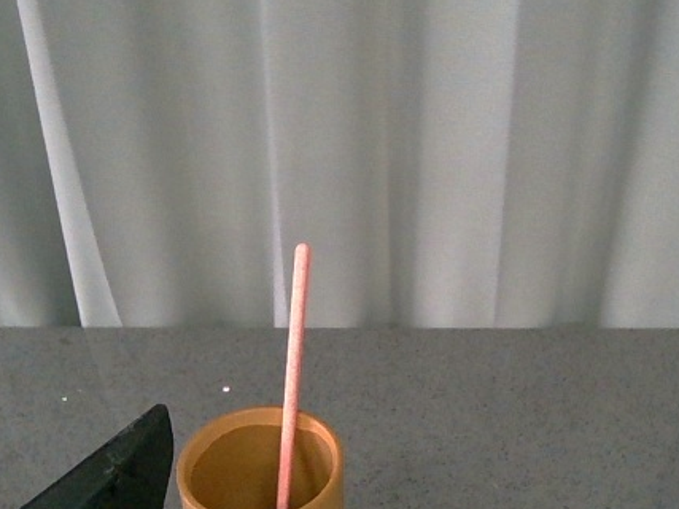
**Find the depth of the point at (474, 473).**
about 46 centimetres

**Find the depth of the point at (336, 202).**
about 58 centimetres

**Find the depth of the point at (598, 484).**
about 45 centimetres

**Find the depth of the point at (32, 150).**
about 61 centimetres

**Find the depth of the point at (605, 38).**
about 51 centimetres

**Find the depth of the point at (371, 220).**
about 60 centimetres

